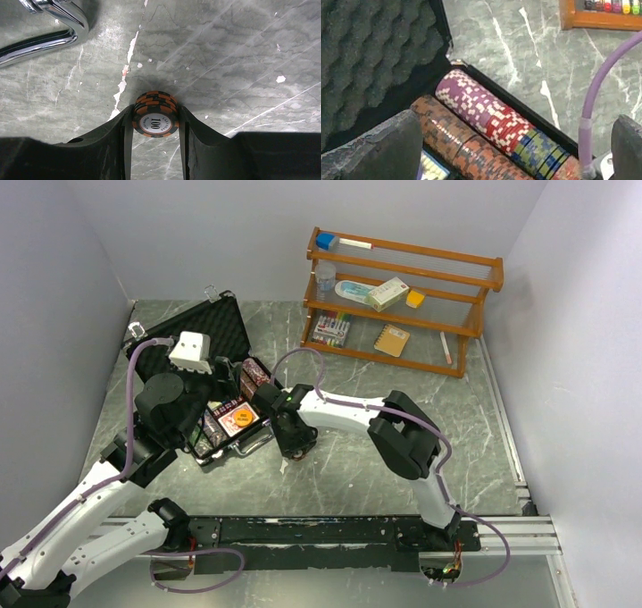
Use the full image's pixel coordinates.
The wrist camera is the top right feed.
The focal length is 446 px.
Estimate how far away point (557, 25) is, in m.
0.580
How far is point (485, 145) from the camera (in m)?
0.426
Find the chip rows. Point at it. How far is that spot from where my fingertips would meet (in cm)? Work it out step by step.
Where the fingertips would meet: at (515, 121), depth ≈ 14.9 cm
Chip rows: at (496, 139), depth ≈ 44.0 cm
Ahead = object depth - fingertip depth = 44.0 - 14.9 = 29.1 cm
Right of the fingertips ≈ -3.1 cm
Down from the fingertips ≈ 5.2 cm
Distance = sqrt(ahead^2 + right^2 + down^2) = sqrt(29.1^2 + (-3.1)^2 + 5.2^2) = 29.7 cm
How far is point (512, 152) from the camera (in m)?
0.434
